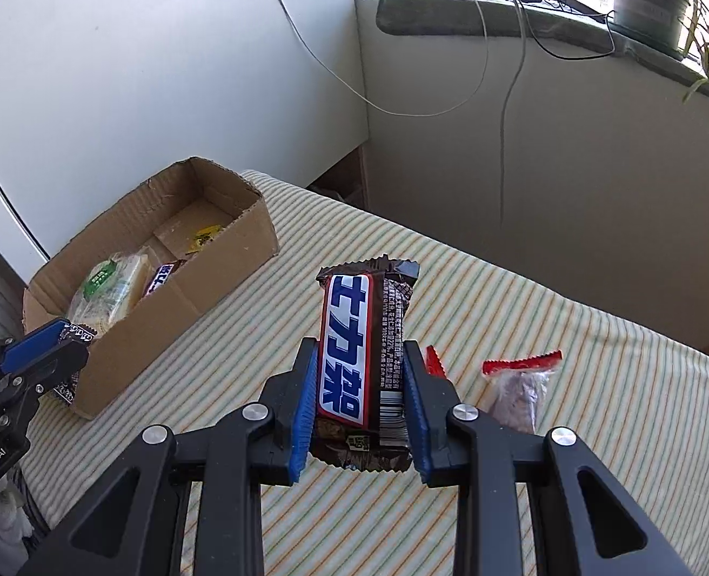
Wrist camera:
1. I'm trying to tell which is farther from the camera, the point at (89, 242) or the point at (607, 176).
Comparing the point at (607, 176) and the point at (89, 242), the more distant object is the point at (607, 176).
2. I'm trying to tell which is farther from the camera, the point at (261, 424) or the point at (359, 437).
Comparing the point at (359, 437) and the point at (261, 424), the more distant object is the point at (359, 437).
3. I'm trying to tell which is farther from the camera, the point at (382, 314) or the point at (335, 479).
Comparing the point at (335, 479) and the point at (382, 314), the more distant object is the point at (335, 479).
